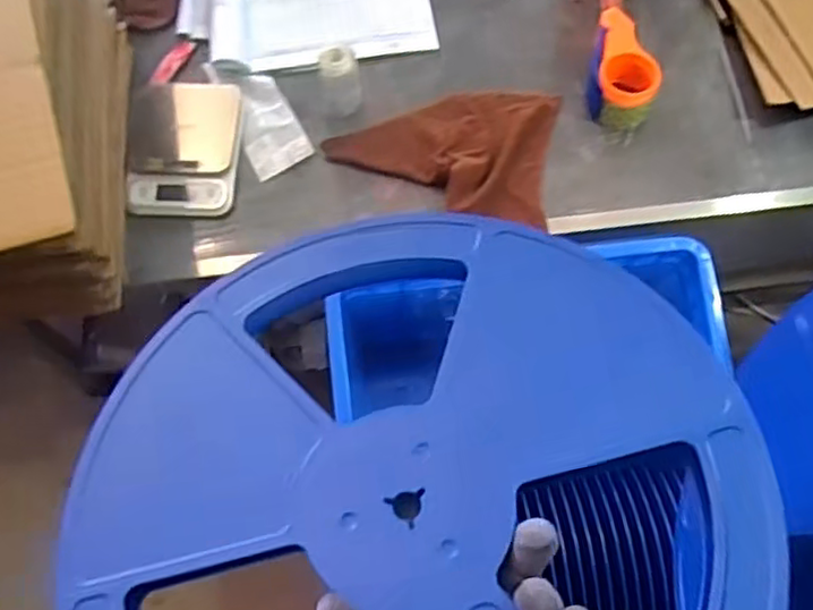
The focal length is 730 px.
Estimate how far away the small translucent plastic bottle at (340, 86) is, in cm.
99.3
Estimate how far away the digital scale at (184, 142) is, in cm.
98.5
